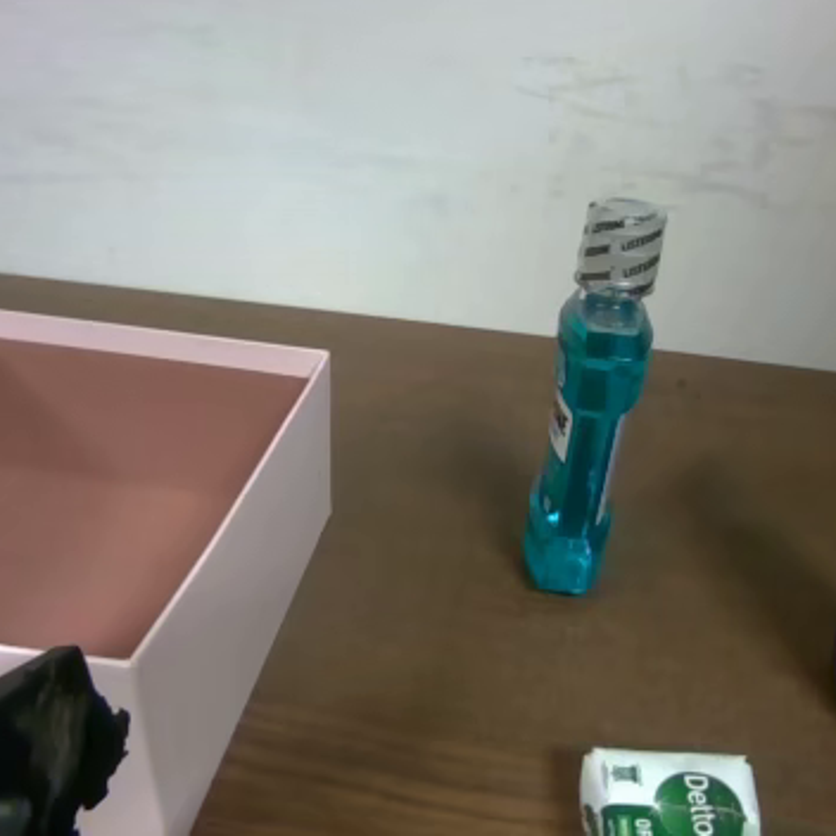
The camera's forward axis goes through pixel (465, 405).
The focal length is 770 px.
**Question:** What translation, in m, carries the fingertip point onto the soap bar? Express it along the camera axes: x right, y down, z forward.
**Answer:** (0.058, 0.087, 0.146)

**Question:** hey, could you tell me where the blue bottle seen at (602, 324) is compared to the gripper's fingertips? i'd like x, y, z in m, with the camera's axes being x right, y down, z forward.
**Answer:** (0.053, -0.066, 0.204)

